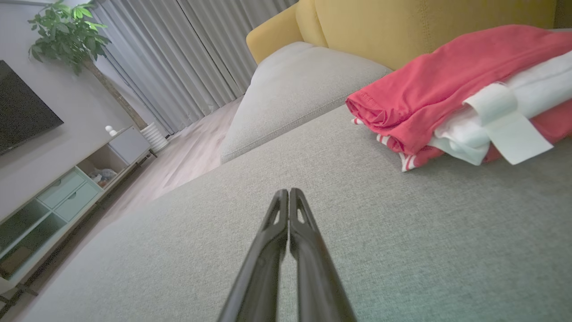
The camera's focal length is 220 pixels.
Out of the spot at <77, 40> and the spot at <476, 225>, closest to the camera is the spot at <476, 225>.
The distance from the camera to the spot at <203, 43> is 3.15 m.
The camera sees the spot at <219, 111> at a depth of 3.42 m.
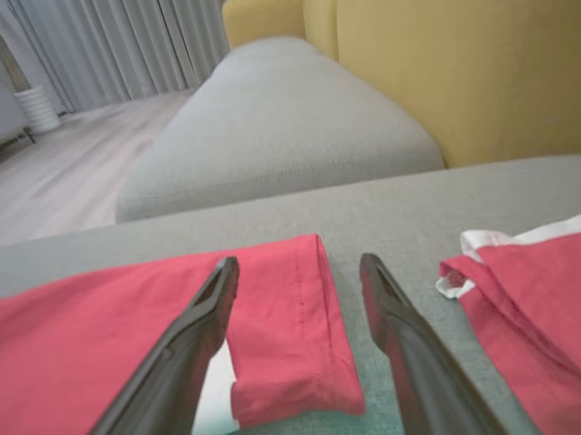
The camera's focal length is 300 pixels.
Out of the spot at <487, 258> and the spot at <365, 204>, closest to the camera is the spot at <487, 258>.
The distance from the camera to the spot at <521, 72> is 0.36 m.
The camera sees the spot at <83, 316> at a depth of 0.18 m.
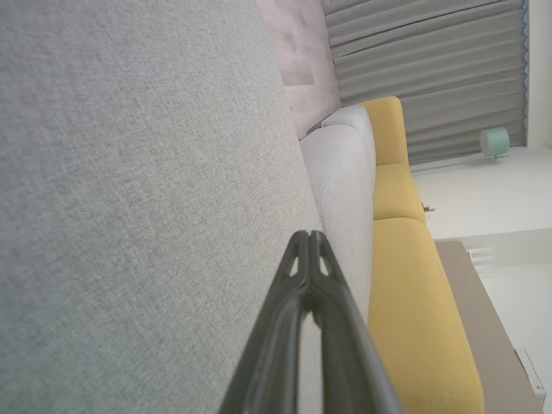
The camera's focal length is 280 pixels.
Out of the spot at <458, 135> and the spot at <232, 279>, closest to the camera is the spot at <232, 279>.
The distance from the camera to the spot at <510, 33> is 2.63 m.
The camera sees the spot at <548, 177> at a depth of 2.13 m.
